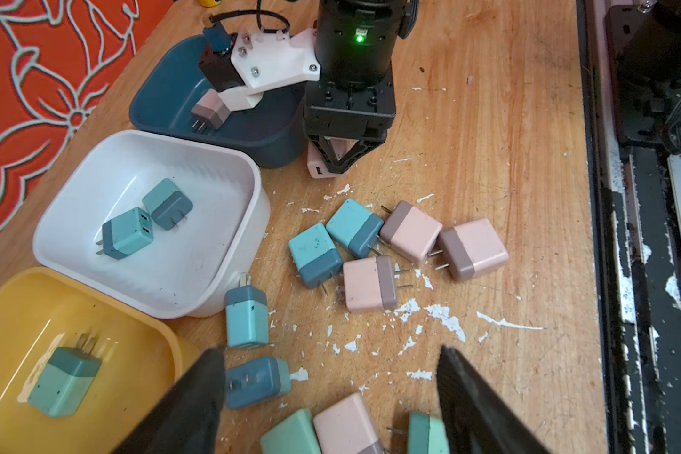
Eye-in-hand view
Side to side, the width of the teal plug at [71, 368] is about 4.5 centimeters.
